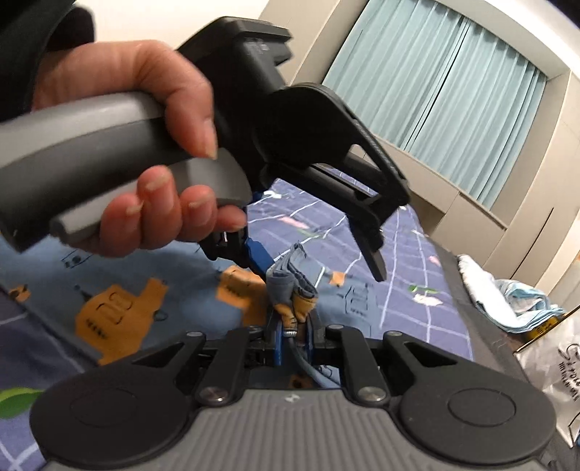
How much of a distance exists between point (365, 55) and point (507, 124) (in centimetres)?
137.1

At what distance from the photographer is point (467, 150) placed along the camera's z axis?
5.805 ft

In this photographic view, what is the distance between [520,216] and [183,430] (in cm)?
214.3

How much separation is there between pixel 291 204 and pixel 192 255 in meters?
0.292

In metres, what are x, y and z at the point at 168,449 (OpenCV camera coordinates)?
(-0.023, 0.037, 0.036)

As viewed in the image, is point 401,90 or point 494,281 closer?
point 494,281

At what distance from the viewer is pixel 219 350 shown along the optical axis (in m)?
0.077

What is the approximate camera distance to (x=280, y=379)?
0.149m

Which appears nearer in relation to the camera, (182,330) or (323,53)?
(182,330)

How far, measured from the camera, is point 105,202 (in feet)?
0.222

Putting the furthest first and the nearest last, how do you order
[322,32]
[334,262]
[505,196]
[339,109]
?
[505,196]
[322,32]
[334,262]
[339,109]

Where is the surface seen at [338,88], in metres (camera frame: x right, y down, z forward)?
(0.377, -1.389, 1.978)

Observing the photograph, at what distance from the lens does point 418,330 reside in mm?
297

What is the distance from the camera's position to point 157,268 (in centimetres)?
18.4

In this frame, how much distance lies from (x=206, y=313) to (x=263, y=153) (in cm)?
11.4

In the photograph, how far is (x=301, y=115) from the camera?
4.42 inches

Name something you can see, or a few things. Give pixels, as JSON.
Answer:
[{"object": "pants", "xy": [294, 290]}]

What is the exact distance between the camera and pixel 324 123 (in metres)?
0.112
